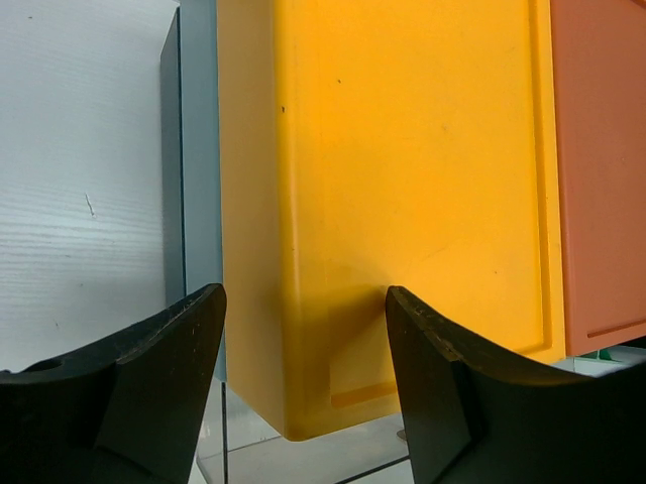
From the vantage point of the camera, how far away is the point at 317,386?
0.131 m

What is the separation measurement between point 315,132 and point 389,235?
4.7 cm

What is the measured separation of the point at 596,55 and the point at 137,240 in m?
0.342

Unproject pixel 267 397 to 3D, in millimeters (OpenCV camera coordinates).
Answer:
(-18, 52, 138)

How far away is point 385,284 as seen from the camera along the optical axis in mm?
149

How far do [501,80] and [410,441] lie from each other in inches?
6.65

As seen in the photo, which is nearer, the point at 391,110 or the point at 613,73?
the point at 391,110

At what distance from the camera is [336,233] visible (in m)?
0.139

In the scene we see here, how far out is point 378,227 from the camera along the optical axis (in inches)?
5.83

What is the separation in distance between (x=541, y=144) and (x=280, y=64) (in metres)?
0.145

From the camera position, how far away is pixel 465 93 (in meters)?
0.176

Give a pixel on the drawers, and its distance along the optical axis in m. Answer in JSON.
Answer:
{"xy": [404, 151], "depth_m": 0.156}

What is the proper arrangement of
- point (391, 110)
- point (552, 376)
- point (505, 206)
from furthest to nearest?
point (505, 206) → point (391, 110) → point (552, 376)

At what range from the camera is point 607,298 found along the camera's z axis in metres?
0.230

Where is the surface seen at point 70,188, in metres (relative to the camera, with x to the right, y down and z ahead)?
(-0.188, -0.046, 0.295)

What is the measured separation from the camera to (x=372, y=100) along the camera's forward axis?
0.149 meters

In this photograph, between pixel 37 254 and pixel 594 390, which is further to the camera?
pixel 37 254

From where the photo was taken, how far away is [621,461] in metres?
0.038
